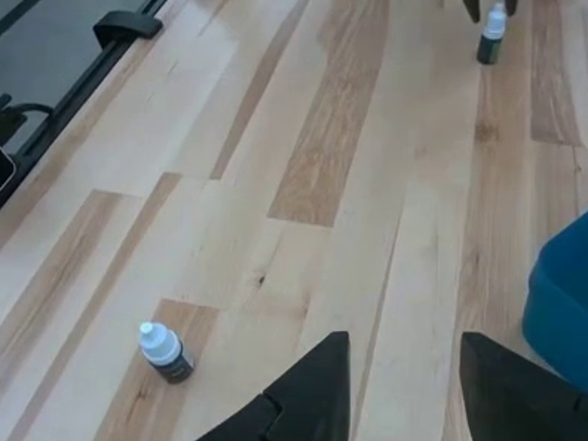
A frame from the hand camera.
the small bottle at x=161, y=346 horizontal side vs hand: Left
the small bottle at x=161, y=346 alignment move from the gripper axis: Left: 10.9 centimetres, down: 6.5 centimetres
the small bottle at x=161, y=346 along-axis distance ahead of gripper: 11.4 centimetres
